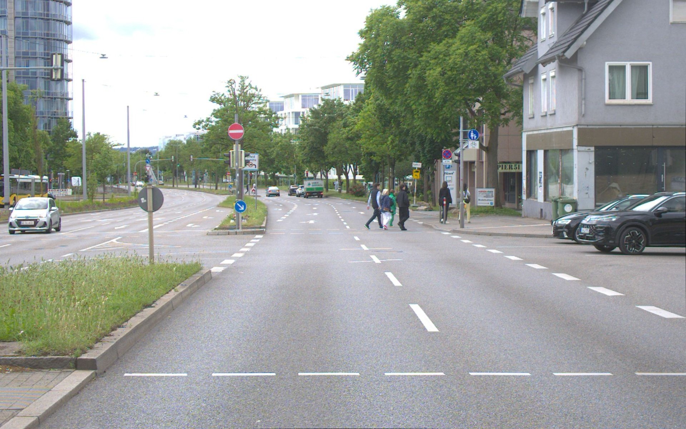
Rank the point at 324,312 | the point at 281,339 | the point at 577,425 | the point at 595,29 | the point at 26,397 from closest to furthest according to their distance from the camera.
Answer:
1. the point at 577,425
2. the point at 26,397
3. the point at 281,339
4. the point at 324,312
5. the point at 595,29

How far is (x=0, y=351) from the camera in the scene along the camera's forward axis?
33.6 ft

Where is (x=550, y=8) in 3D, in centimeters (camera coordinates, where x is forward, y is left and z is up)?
(5079, -870, 829)

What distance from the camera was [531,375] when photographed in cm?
1029

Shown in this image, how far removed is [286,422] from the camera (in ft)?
26.5

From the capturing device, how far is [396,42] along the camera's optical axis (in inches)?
2400

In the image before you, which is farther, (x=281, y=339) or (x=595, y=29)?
(x=595, y=29)

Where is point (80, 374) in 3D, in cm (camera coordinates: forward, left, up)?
(973, 207, -129)

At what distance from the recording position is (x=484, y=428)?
25.8 ft

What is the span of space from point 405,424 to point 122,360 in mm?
3380

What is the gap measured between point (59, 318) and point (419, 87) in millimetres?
50015

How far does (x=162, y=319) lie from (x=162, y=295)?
170 cm

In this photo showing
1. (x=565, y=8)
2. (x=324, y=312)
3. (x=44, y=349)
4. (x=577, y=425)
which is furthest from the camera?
(x=565, y=8)

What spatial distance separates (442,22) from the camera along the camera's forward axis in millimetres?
60381

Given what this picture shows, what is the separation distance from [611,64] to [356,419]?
37133 millimetres

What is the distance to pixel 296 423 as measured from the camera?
316 inches

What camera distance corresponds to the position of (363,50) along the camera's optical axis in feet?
208

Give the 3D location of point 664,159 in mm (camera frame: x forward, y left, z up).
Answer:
(43856, -11613, 1811)

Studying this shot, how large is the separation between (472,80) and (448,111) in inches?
103

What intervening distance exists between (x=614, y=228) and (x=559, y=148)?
19.3 m

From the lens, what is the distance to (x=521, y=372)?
34.2ft

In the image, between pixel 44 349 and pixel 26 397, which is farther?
pixel 44 349

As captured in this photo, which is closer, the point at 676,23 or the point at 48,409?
the point at 48,409
